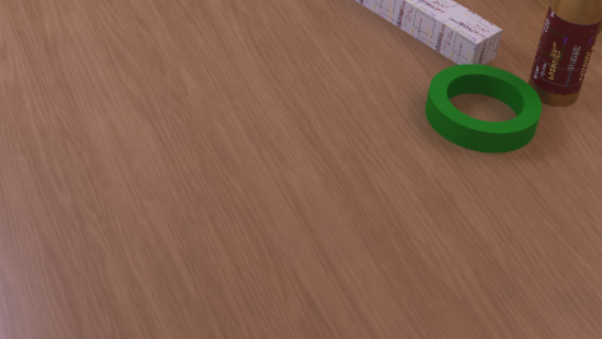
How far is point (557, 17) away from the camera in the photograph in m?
1.13

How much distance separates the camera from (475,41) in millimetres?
1195

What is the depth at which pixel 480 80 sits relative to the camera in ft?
3.86

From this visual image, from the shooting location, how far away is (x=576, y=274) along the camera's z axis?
1.00m

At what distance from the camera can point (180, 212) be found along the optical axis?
1.01 metres

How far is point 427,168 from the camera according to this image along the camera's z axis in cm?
109.1

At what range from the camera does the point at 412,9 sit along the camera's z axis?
4.062 feet

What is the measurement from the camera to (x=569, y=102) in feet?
3.89

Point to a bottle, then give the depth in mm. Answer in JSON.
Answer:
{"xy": [570, 28], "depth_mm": 1128}

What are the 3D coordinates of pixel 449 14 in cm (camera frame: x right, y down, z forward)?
(15.3, -15.9, 122.8)
